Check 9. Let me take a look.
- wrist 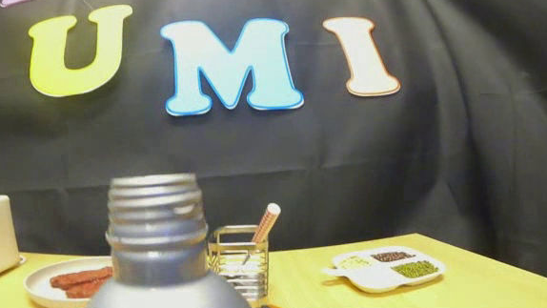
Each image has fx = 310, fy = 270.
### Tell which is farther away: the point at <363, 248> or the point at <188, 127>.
The point at <188, 127>.

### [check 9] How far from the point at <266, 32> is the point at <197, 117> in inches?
13.1 inches.

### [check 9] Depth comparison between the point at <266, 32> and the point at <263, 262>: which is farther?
The point at <266, 32>.

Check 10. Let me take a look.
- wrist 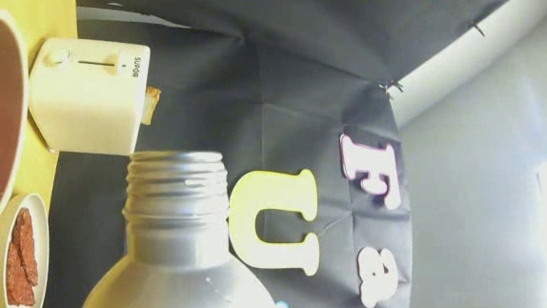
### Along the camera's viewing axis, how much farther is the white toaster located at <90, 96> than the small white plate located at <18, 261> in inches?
3.8 inches.

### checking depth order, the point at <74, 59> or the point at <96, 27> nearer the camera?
The point at <74, 59>.

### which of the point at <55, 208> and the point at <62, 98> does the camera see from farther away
The point at <55, 208>.

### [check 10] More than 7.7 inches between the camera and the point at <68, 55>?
Yes.

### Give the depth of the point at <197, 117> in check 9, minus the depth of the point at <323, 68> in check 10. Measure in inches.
-23.8 inches.

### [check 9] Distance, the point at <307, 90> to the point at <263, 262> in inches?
21.7 inches.

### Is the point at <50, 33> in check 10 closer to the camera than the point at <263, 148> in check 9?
Yes.

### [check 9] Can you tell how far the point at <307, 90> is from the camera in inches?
30.6 inches.

